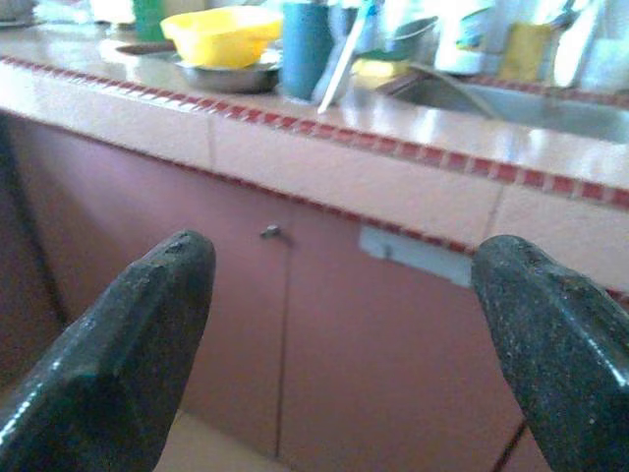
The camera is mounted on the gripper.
* **depth to the spot at [509, 296]:** 8.3 cm.
* **depth to the spot at [133, 267]:** 7.4 cm.
* **depth to the spot at [66, 280]:** 88.9 cm.
* **depth to the spot at [246, 74]:** 44.5 cm.
* **depth to the spot at [468, 138]:** 37.0 cm.
* **depth to the spot at [267, 222]:** 51.5 cm.
* **depth at the spot at [563, 46]:** 66.8 cm.
